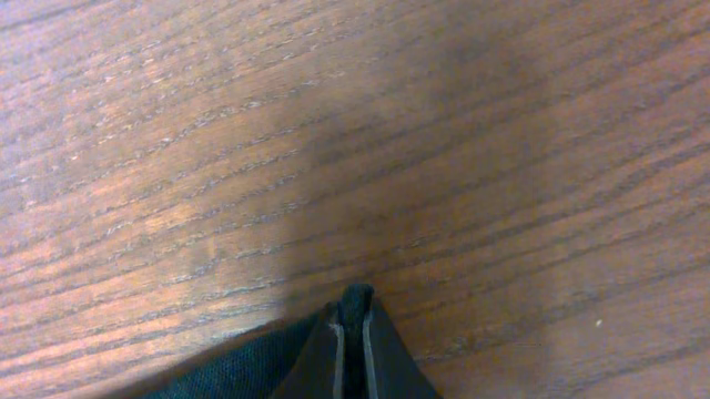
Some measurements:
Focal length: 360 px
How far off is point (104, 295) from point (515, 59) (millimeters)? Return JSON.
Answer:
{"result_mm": 139}
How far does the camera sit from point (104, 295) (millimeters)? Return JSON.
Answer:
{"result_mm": 110}
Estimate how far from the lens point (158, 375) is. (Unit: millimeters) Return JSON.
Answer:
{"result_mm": 106}
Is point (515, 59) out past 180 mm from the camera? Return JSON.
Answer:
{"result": false}
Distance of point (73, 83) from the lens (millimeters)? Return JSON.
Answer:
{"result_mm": 115}
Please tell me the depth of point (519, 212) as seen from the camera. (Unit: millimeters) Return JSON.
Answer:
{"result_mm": 96}
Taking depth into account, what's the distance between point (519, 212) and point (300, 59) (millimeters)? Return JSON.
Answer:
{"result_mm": 75}
